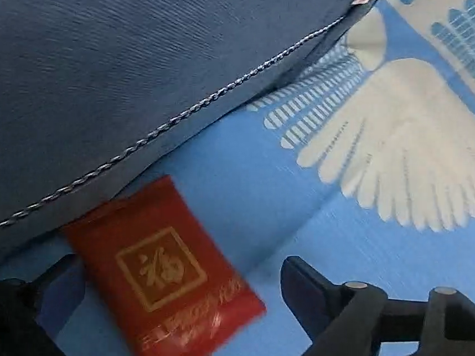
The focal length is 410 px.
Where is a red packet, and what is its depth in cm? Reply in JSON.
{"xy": [165, 275], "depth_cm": 15.9}
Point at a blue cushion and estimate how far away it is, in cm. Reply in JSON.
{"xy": [31, 15], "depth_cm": 7.3}
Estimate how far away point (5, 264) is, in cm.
15.5
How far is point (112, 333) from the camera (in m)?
0.152
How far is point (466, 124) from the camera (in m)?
0.248
